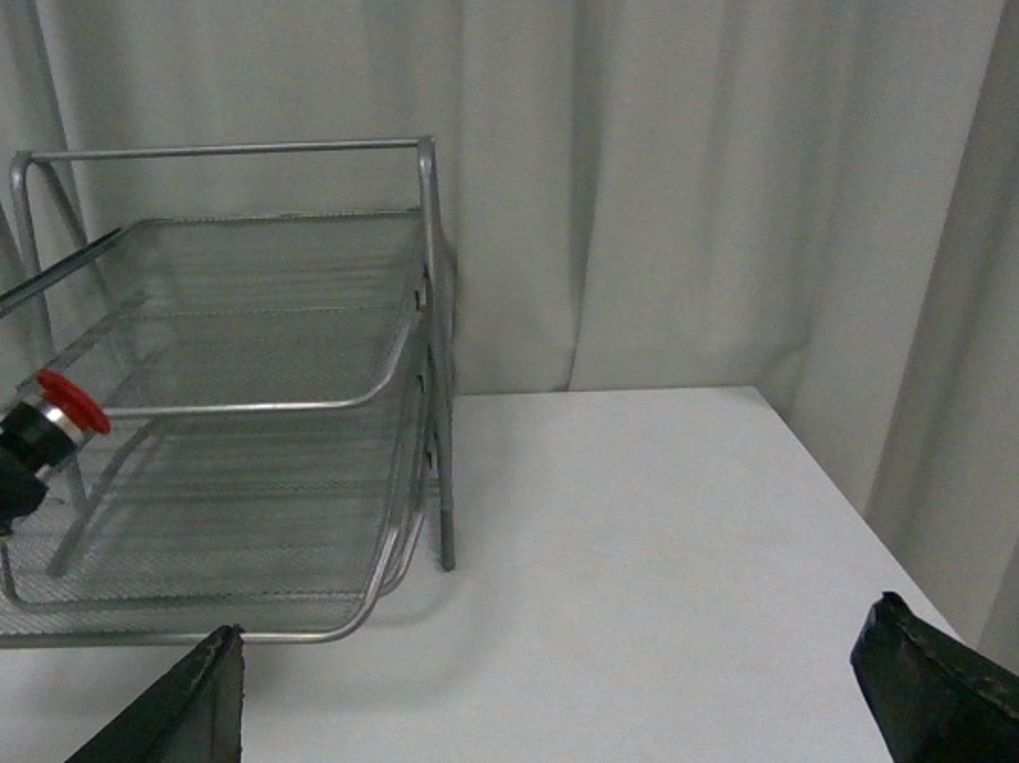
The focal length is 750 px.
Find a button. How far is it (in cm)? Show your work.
Location: (72, 404)
Endpoints: (39, 373), (109, 433)
Size in the image = sqrt((109 - 39)^2 + (433 - 373)^2) = 92 px
Physical size: about 3.7 cm
Depth = focal length * physical size / size in the image = 750 * 3.7 / 92 = 30.2 cm
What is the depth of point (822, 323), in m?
0.690
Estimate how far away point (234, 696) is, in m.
0.094
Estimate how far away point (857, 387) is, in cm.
67.9
